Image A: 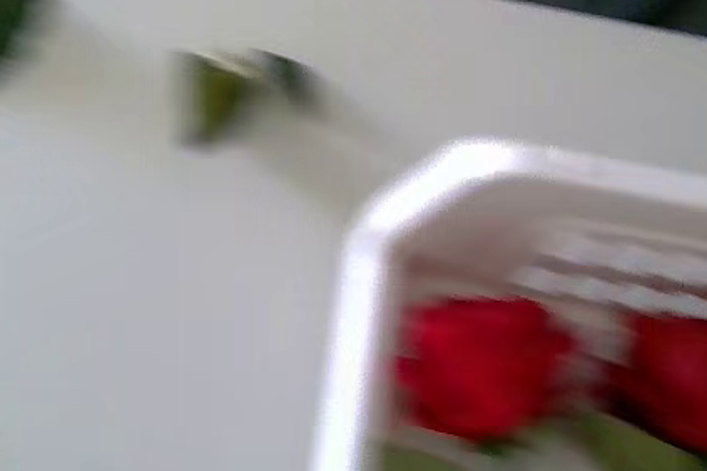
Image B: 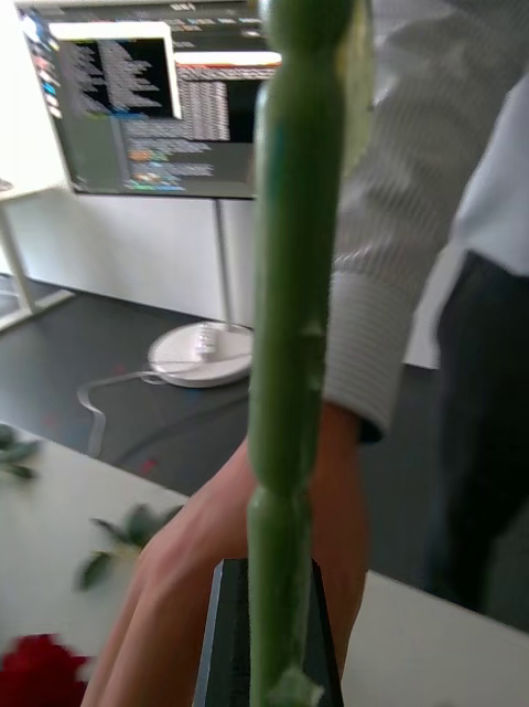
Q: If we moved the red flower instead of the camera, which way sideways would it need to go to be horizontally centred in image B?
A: Right
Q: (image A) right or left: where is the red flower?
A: Right
